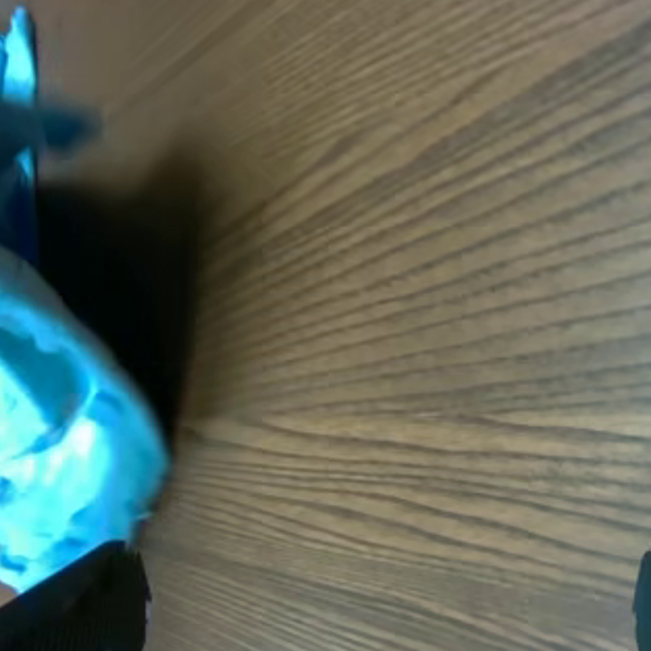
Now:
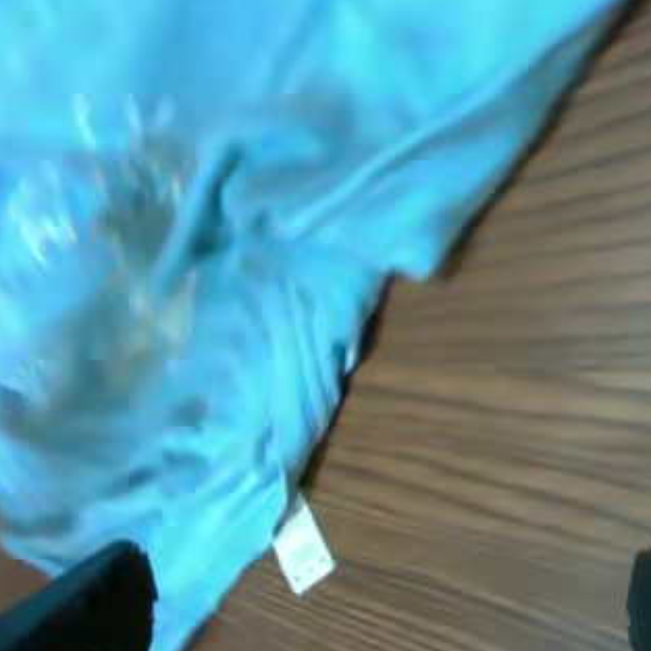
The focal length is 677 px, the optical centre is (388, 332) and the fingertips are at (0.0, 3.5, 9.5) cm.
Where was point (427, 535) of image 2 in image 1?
[397, 562]
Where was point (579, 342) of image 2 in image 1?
[505, 388]
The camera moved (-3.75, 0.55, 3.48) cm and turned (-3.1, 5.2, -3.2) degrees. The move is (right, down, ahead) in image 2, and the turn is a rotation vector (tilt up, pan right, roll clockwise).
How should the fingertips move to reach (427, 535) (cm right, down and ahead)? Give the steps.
In image 1: (397, 562)
Lens distortion: small
With the camera's turn undone = (397, 562) rotated by (3.1, -5.2, 3.2) degrees = (324, 521)
Shift in x = 324 − 427 = -103 px
Pixels from centre = 324 − 388 = -64 px
Depth = (focal length × move right − pixels from centre × move ahead) / shift = (677 × (-3.75) − (-64) × 3.48) / (-103) = (-2538.75 − (-222.72)) / (-103) = -2316.03 / (-103) = 22.5 cm
Right of the camera = (x − centre x) × depth / focal length = (427 − 388) × 22.5 / 677 = 1.3 cm
Down from the camera = (y − centre y) × depth / focal length = (535 − 332) × 22.5 / 677 = 6.7 cm
Offset = (right, down, depth) − fingertips = (1.3, 6.7, 22.5) − (0.0, 3.5, 9.5) = (1.3, 3.2, 13.0) cm
Would the fingertips close on that exact spot? no
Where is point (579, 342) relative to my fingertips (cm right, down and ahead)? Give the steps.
In image 1: (505, 388)
Lens distortion: small
With the camera's turn undone = (505, 388) rotated by (3.1, -5.2, 3.2) degrees = (440, 355)
Shift in x = 440 − 579 = -139 px
Pixels from centre = 440 − 388 = 52 px
Depth = (focal length × move right − pixels from centre × move ahead) / shift = (677 × (-3.75) − 52 × 3.48) / (-139) = (-2538.75 − 180.96) / (-139) = -2719.71 / (-139) = 19.6 cm
Right of the camera = (x − centre x) × depth / focal length = (579 − 388) × 19.6 / 677 = 5.5 cm
Down from the camera = (y − centre y) × depth / focal length = (342 − 332) × 19.6 / 677 = 0.3 cm
Offset = (right, down, depth) − fingertips = (5.5, 0.3, 19.6) − (0.0, 3.5, 9.5) = (5.5, -3.2, 10.1) cm
Would the fingertips close on that exact spot? no
